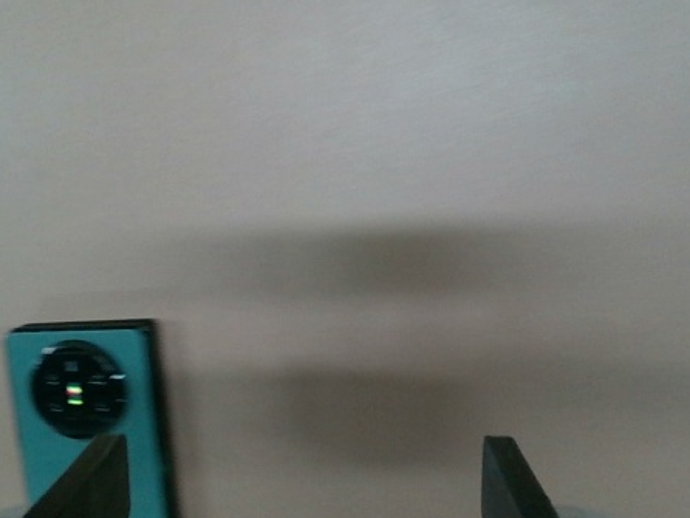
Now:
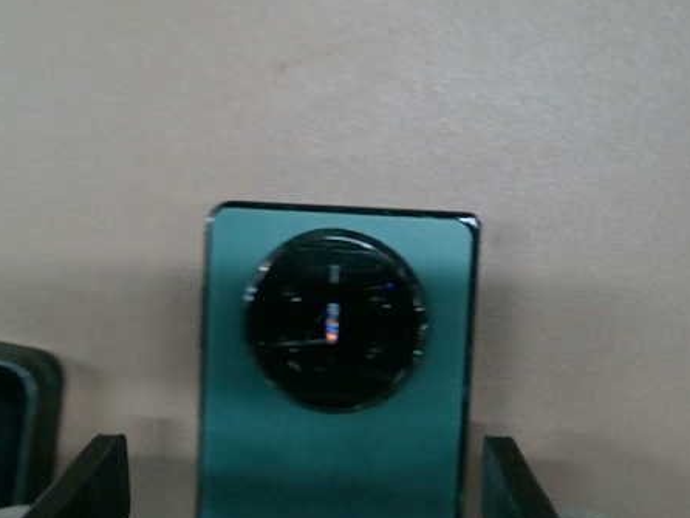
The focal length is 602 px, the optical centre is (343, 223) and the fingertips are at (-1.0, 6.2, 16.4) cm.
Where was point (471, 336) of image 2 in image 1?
[157, 391]
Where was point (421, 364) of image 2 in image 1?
[128, 409]
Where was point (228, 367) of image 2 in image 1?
[30, 422]
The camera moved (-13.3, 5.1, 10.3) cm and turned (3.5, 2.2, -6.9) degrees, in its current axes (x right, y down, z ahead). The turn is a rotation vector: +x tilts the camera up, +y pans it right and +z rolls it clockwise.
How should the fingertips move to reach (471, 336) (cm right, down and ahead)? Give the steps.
Same point in image 1: (157, 391)
Lens distortion: small
Without the rotation = (157, 391) rotated by (-3.5, -2.2, 6.9) degrees = (106, 408)
Parallax in x = 106 − 471 = -365 px
Pixels from centre = 106 − 343 = -237 px
Depth = (focal length × move right − pixels from centre × move ahead) / parallax = (602 × (-13.3) − (-237) × 10.3) / (-365) = (-8006.6 − (-2441.1)) / (-365) = -5565.5 / (-365) = 15.2 cm
Right of the camera = (x − centre x) × depth / focal length = (471 − 343) × 15.2 / 602 = 3.2 cm
Down from the camera = (y − centre y) × depth / focal length = (336 − 223) × 15.2 / 602 = 2.9 cm
Offset = (right, down, depth) − fingertips = (3.2, 2.9, 15.2) − (-1.0, 6.2, 16.4) = (4.2, -3.3, -1.2) cm
Between the fingers? no
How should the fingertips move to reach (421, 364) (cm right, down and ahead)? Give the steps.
Same point in image 1: (128, 409)
Lens distortion: small
Without the rotation = (128, 409) rotated by (-3.5, -2.2, 6.9) degrees = (73, 423)
Parallax in x = 73 − 421 = -348 px
Pixels from centre = 73 − 343 = -270 px
Depth = (focal length × move right − pixels from centre × move ahead) / parallax = (602 × (-13.3) − (-270) × 10.3) / (-348) = (-8006.6 − (-2781)) / (-348) = -5225.6 / (-348) = 15.0 cm
Right of the camera = (x − centre x) × depth / focal length = (421 − 343) × 15.0 / 602 = 1.9 cm
Down from the camera = (y − centre y) × depth / focal length = (364 − 223) × 15.0 / 602 = 3.5 cm
Offset = (right, down, depth) − fingertips = (1.9, 3.5, 15.0) − (-1.0, 6.2, 16.4) = (2.9, -2.7, -1.4) cm
Between the fingers? no
